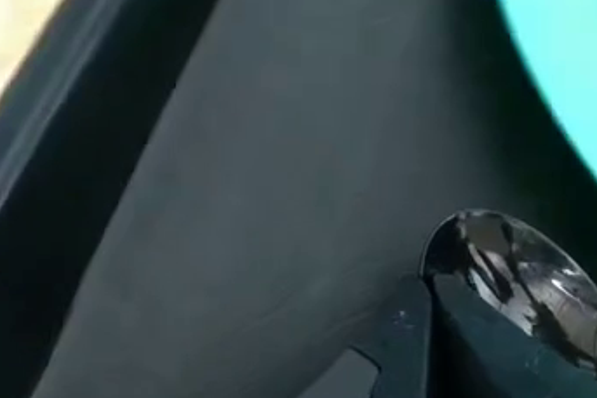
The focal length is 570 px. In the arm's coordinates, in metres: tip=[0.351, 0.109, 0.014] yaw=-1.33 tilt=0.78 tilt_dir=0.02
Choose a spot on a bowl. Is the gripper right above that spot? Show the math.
Bowl: at (528, 292)
Going straight down, the gripper lands at: (407, 325)
Gap right in the picture ≈ 0.025 m
Gap up in the picture ≈ 0.006 m
Picture right, in the arm's axes = (cos(yaw), sin(yaw)) = (cos(-1.33), sin(-1.33)) = (0.238, -0.971)
Picture up, in the arm's axes = (-sin(yaw), cos(yaw)) = (0.971, 0.238)
Move = gap right * picture right + gap up * picture up = 0.025 * (0.238, -0.971) + 0.006 * (0.971, 0.238) = (0.012, -0.023) m
Target = tip + move = (0.351, 0.109) + (0.012, -0.023) = (0.363, 0.086) m
Distance to move = sqrt(0.012^2 + (-0.023)^2) = 0.026 m
Lined up (within 0.02 m)? 0.026 >= 0.02, so no
